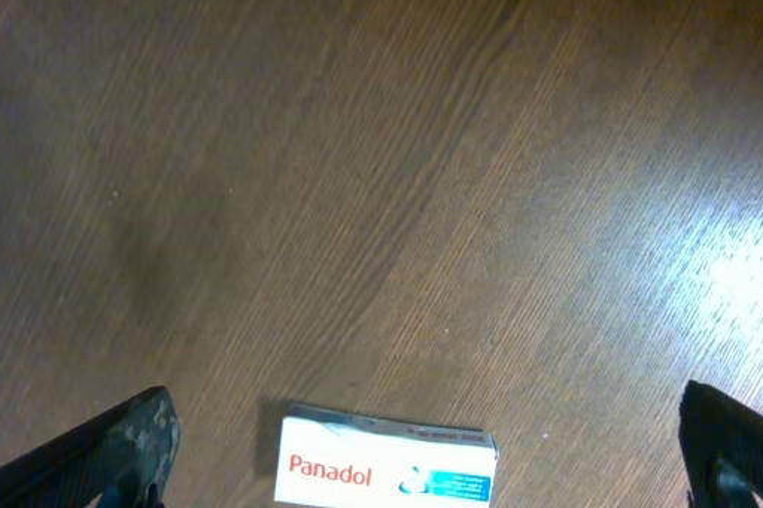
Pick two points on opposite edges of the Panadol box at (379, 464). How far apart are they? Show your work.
Real size ≈ 11.8 cm
Endpoints: (280, 451), (492, 479)
Size in pixels = √((492 − 280)² + (479 − 451)²) = 214 px
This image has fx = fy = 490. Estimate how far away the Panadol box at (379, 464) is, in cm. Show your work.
Distance from the camera = focal length × real size ÷ size in pixels = 490 × 11.8 ÷ 214 = 27.0 cm
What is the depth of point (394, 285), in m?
0.291
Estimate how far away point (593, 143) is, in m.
0.281
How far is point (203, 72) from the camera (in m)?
0.289
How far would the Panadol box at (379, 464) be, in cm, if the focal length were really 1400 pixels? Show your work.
Distance from the camera = focal length × real size ÷ size in pixels = 1400 × 11.8 ÷ 214 = 77.2 cm
